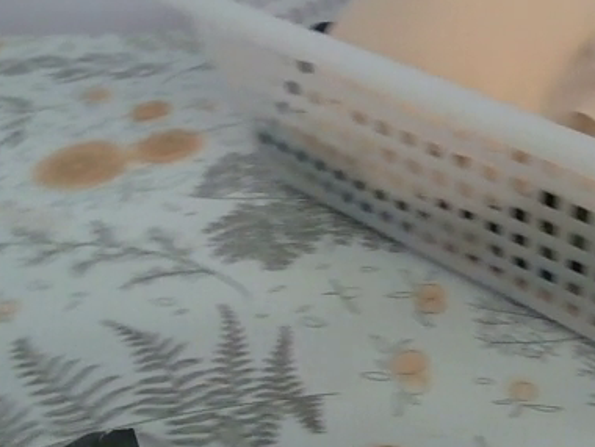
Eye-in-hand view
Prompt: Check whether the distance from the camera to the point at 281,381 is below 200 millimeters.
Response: no

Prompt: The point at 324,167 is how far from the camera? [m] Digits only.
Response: 0.278

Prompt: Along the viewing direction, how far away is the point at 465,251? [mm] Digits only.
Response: 248

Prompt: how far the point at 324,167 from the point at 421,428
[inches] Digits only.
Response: 4.4

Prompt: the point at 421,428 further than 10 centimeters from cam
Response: yes

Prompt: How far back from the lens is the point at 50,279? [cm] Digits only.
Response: 29.5

